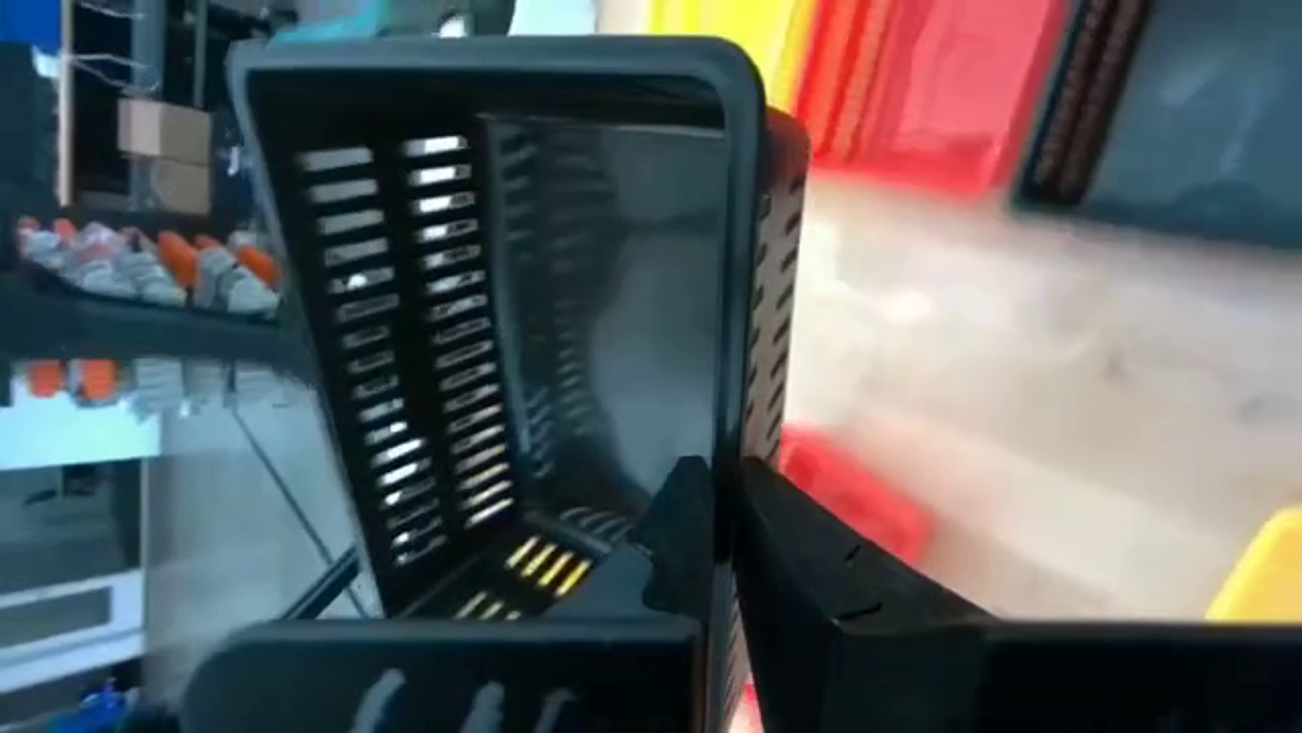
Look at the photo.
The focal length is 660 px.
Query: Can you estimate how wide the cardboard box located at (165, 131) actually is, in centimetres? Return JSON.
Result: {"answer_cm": 25.0}
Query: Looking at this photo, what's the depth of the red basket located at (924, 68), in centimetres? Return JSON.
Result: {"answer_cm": 34.0}
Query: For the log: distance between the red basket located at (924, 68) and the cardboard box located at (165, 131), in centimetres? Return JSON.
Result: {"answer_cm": 373.4}
